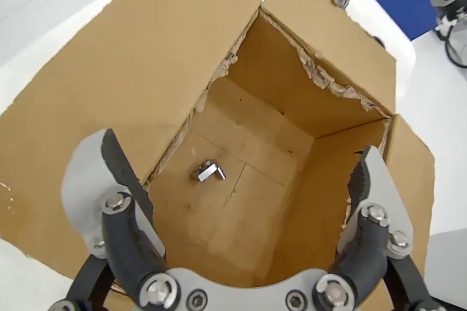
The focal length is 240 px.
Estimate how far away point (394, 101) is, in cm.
32.7
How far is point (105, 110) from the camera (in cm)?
18.4
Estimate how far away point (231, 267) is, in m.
0.337
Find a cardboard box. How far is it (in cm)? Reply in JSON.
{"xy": [194, 69], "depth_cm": 21.7}
